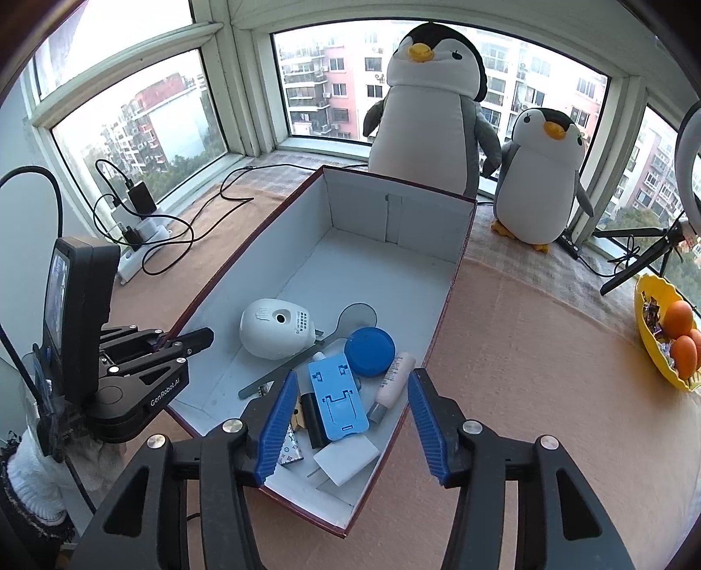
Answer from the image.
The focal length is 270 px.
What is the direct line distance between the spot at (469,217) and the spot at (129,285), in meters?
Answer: 0.537 meters.
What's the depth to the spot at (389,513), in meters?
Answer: 0.186 meters.
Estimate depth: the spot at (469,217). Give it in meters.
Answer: 0.265 meters.
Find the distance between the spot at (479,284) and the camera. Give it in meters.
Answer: 0.316 meters.
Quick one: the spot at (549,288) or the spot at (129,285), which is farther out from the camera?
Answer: The spot at (129,285).
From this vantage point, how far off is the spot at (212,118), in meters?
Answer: 0.461 meters.
